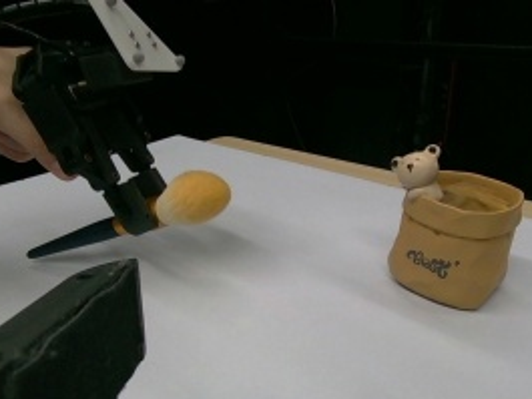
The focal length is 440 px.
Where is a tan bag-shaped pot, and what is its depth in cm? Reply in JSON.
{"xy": [448, 257], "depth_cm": 28.8}
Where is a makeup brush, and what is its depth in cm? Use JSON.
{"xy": [191, 203], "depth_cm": 31.9}
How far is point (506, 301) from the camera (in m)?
0.310
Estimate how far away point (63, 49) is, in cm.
28.4
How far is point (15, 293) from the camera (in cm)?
33.8
